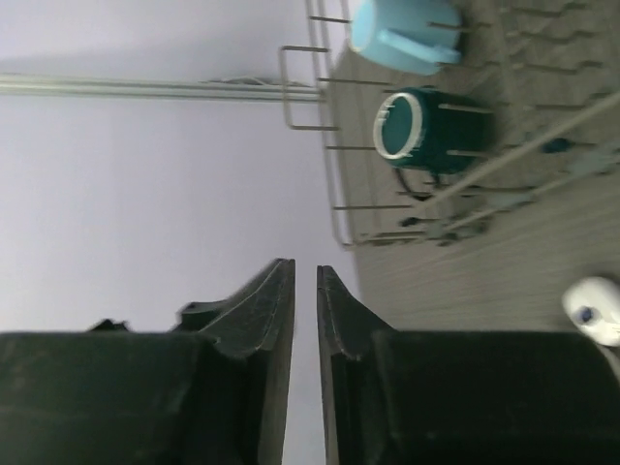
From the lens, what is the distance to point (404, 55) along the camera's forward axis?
1.393 feet

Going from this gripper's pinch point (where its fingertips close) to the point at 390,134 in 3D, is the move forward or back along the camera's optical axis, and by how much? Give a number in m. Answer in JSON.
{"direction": "forward", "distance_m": 0.258}

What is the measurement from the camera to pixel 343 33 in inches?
30.90

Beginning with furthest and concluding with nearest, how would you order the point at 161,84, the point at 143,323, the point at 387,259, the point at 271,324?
the point at 161,84
the point at 143,323
the point at 387,259
the point at 271,324

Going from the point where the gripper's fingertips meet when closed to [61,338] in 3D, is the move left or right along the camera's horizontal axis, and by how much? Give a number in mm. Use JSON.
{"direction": "left", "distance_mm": 20}

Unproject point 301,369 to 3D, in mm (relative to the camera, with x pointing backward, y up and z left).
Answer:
(-807, -293, 21)

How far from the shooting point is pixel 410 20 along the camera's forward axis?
0.405 metres

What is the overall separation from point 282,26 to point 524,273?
643 mm

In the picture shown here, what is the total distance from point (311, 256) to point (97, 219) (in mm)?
455

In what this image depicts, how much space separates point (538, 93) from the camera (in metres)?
0.366

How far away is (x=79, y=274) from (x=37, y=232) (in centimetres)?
11.7

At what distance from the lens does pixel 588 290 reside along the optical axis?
0.313m

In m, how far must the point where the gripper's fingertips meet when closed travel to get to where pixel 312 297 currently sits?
0.712

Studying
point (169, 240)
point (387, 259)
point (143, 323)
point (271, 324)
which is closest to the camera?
point (271, 324)

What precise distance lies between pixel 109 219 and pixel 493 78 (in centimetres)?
72.4

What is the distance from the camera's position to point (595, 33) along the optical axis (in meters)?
0.313

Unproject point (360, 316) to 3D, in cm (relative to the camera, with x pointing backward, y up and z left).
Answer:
(-9.2, -2.0, -1.2)

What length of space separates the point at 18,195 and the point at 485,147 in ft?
2.723

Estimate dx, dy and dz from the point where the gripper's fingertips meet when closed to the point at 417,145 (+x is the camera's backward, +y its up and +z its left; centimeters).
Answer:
(-22.5, 10.3, -10.7)

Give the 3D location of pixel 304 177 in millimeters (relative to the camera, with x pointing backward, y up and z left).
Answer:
(-917, 131, 16)

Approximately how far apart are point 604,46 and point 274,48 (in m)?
0.649

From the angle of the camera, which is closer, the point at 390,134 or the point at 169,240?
the point at 390,134

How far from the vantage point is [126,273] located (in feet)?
2.480

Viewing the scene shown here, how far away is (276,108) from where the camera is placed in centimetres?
94.0

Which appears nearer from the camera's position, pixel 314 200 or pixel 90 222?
pixel 90 222

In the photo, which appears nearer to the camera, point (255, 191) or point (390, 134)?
point (390, 134)

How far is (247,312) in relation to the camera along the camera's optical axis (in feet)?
0.309
